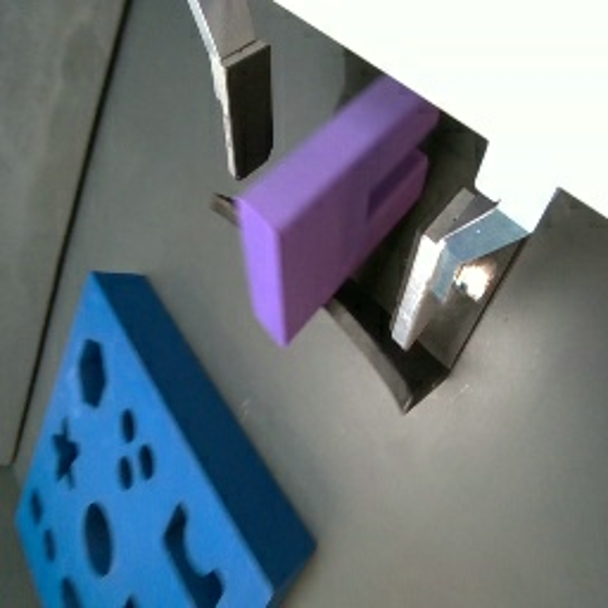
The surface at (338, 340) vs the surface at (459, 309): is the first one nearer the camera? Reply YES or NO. NO
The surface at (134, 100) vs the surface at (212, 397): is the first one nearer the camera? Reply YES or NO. NO
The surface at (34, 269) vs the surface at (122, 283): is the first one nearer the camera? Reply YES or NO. NO
